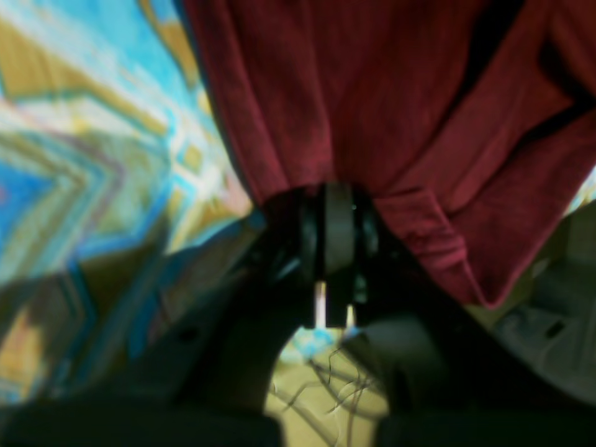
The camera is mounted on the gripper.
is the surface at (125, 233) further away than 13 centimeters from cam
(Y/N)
N.
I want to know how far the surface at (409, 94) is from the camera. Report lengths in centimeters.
11.9
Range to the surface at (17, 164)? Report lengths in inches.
3.0
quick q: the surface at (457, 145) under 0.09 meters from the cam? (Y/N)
N.
